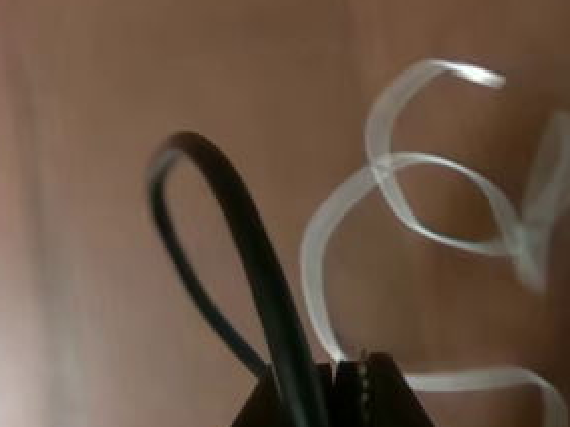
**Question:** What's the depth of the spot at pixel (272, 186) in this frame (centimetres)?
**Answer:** 36.3

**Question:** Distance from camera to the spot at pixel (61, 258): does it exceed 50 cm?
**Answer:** No.

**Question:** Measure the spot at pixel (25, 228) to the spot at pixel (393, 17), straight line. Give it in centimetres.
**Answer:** 23.8

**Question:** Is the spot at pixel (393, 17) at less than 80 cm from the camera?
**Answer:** Yes.

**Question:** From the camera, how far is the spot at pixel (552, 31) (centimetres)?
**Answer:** 40.5

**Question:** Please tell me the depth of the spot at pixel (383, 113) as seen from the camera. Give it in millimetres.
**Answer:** 379

